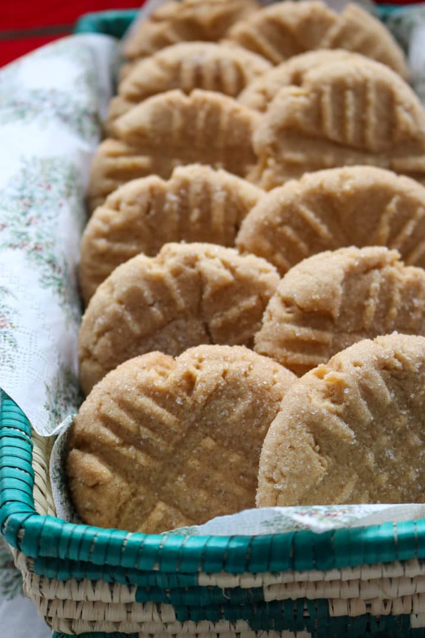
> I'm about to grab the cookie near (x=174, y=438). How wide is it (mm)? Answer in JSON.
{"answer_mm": 67}
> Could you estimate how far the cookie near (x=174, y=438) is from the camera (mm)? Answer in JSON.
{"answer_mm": 312}
